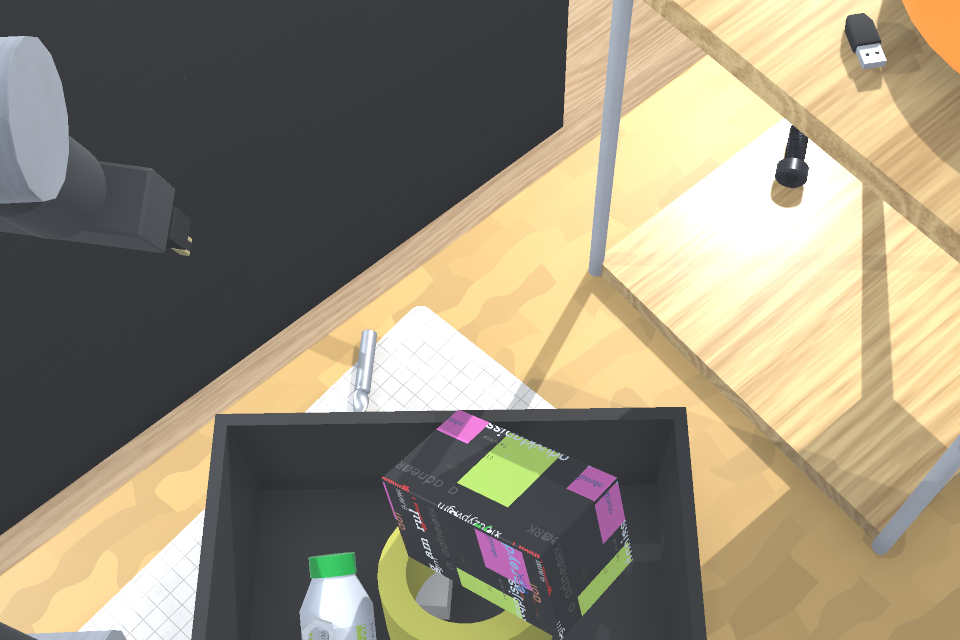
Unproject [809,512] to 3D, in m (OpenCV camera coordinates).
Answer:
(0.233, 0.136, 0.867)

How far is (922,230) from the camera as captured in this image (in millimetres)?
605

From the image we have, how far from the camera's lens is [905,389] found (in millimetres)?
890

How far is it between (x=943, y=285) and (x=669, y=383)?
0.729 feet

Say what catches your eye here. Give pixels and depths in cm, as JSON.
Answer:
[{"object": "USB stick", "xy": [864, 40], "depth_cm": 63.1}, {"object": "bolt", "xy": [793, 161], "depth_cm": 95.8}]

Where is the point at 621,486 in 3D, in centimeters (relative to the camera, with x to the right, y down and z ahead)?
(10.1, 11.9, 87.7)

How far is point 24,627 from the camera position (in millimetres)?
846

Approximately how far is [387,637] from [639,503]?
0.653 feet

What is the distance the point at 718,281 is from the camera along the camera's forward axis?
0.938 m

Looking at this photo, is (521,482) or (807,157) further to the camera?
(807,157)

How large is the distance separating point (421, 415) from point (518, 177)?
3.291 ft

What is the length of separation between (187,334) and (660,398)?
757mm

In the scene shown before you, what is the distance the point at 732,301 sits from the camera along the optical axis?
92.9cm

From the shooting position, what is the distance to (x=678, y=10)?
0.660 metres

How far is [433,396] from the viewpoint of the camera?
918 mm

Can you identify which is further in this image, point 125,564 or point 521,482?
point 125,564

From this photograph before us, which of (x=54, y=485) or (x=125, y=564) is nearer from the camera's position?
(x=125, y=564)

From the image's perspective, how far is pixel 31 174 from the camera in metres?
0.526
